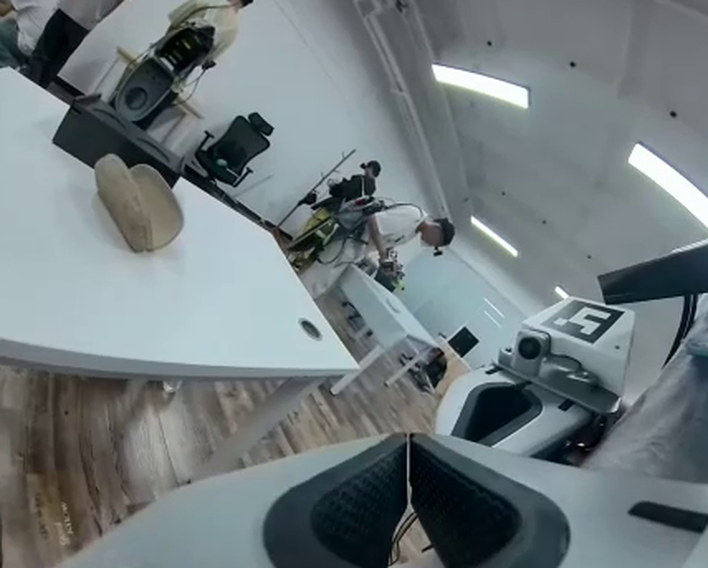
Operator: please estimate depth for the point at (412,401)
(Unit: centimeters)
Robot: 239.8 centimeters or so.
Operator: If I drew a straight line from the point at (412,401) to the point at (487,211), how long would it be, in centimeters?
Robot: approx 309.6 centimeters
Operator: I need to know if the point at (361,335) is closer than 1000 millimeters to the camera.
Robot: no
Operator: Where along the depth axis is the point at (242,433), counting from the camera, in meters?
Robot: The camera is 0.548 meters from the point at (242,433).
